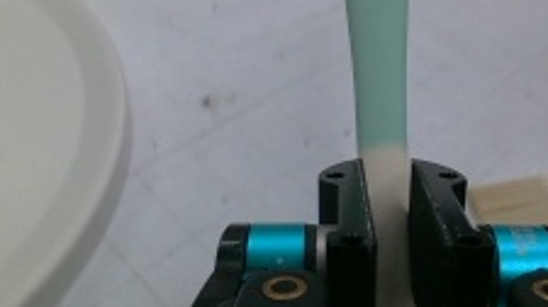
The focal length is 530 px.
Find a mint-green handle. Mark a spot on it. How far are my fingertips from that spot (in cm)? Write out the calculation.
Where the fingertips would meet: pixel (381, 216), depth ≈ 11.4 cm
Mint-green handle: pixel (368, 8), depth ≈ 11.7 cm
Forward = object depth - fingertip depth = 11.7 - 11.4 = 0.3 cm
Right of the fingertips ≈ -0.2 cm
Down from the fingertips ≈ -4.6 cm
Distance = sqrt(forward^2 + right^2 + down^2) = sqrt(0.3^2 + (-0.2)^2 + (-4.6)^2) = 4.6 cm
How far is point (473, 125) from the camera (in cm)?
21.8
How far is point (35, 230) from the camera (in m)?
0.137
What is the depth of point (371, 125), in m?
0.106
